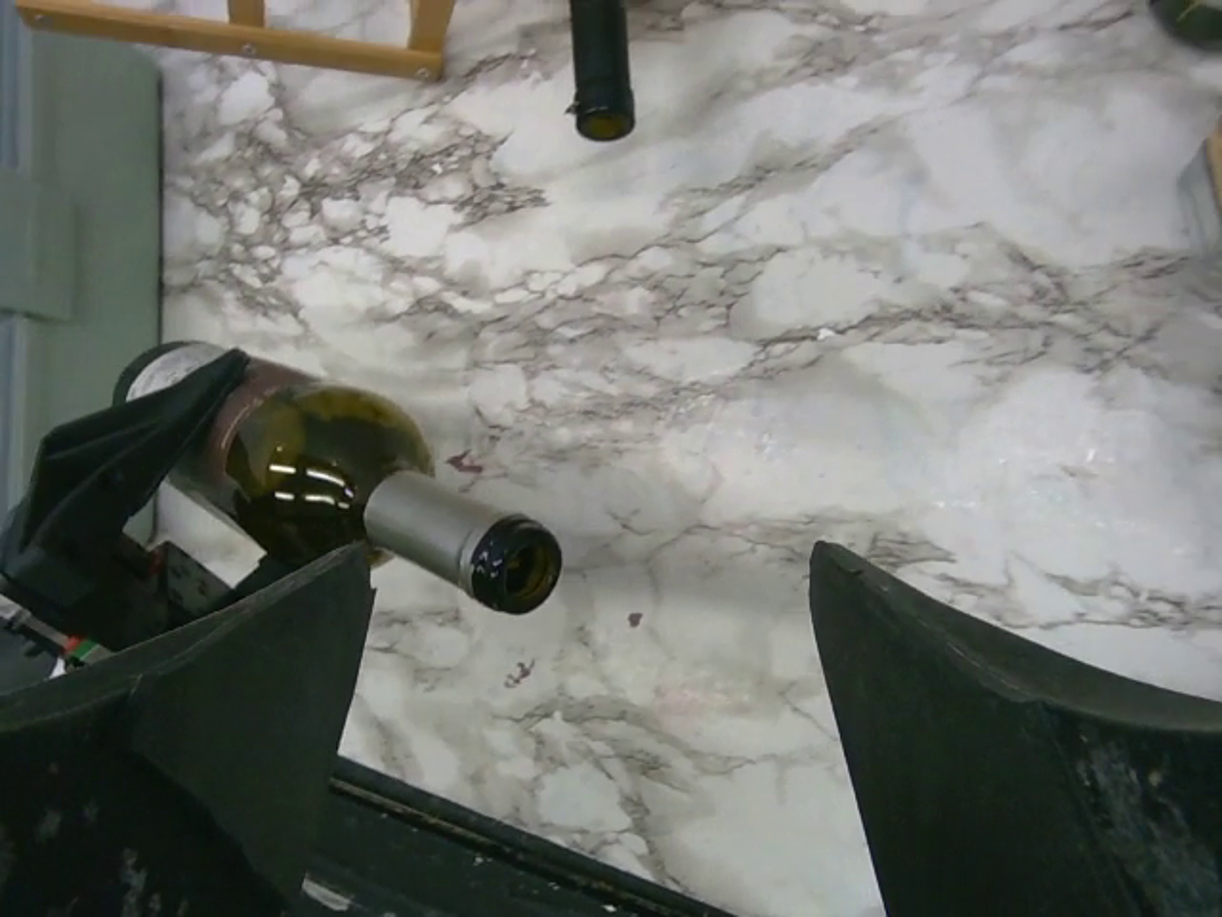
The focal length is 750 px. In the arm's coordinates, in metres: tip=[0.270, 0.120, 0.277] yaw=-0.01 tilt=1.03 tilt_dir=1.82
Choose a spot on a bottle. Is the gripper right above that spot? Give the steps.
Bottle: at (312, 463)
Going straight down, the gripper lands at: (805, 548)
Error right in the image ≈ -0.131 m
Error up in the image ≈ 0.033 m
Image right, in the arm's axes = (cos(yaw), sin(yaw)) = (cos(-0.01), sin(-0.01)) = (1.000, -0.010)
Image up, in the arm's axes = (-sin(yaw), cos(yaw)) = (0.010, 1.000)
Move = error right * image right + error up * image up = -0.131 * (1.000, -0.010) + 0.033 * (0.010, 1.000) = (-0.131, 0.034) m
Target = tip + move = (0.270, 0.120) + (-0.131, 0.034) = (0.139, 0.154) m
Length of the move = sqrt((-0.131)^2 + 0.034^2) = 0.135 m
Lined up (within 0.02 m)? 0.135 >= 0.02, so no
